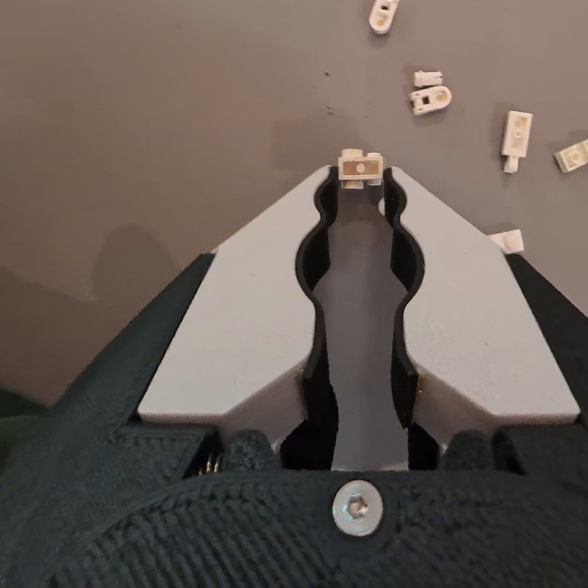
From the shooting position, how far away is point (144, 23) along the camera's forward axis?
16.3 centimetres

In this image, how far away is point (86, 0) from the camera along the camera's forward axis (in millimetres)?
166

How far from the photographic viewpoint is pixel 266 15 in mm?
151

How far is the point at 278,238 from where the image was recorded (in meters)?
0.101

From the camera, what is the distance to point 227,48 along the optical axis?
0.517ft

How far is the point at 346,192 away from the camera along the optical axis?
16.0cm

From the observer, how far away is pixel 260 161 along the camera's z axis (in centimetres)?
16.5

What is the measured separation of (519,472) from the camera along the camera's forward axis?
61 mm

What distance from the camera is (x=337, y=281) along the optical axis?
168mm
